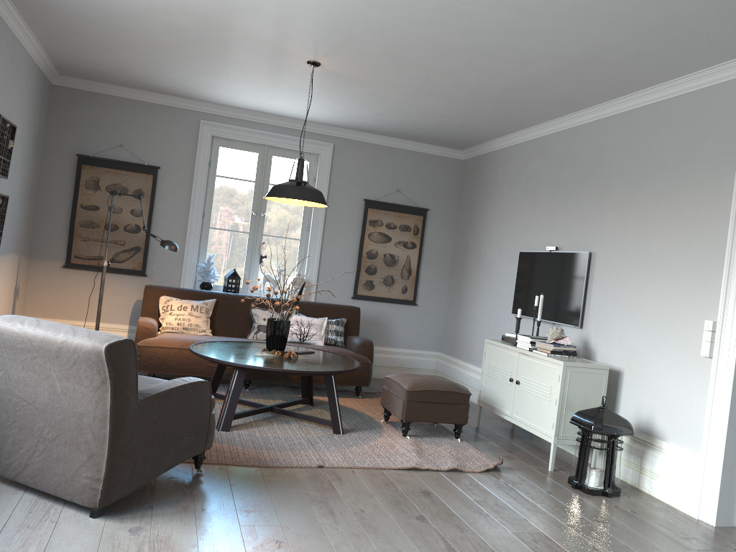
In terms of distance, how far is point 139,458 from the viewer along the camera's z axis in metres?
2.92

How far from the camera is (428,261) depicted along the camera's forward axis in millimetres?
7470

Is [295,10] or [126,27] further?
[126,27]

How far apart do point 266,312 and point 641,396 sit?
11.1ft

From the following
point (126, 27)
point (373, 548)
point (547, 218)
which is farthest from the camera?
point (547, 218)

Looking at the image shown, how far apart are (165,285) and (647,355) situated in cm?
464

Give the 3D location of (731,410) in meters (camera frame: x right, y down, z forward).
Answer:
(2.08, 0.79, 3.65)

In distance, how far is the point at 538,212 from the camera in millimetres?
5851

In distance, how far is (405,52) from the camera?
14.4 feet

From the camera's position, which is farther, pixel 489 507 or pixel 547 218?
pixel 547 218

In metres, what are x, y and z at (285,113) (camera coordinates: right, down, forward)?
(-0.86, -1.66, 6.68)

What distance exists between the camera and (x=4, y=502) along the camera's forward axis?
2.82m

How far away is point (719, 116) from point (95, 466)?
4021mm

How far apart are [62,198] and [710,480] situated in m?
5.98

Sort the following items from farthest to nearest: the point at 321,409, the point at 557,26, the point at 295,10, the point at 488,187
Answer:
the point at 488,187 > the point at 321,409 > the point at 295,10 > the point at 557,26

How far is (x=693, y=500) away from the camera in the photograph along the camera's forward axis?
12.4 feet

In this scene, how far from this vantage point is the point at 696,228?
4052mm

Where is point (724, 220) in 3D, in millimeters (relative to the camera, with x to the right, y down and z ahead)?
(2155, -311, 3849)

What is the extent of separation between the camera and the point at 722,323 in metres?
3.74

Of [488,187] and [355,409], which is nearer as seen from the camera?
[355,409]

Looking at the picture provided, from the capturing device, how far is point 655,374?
4246 mm

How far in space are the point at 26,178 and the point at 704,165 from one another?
5.47 meters

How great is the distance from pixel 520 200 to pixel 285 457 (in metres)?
3.53
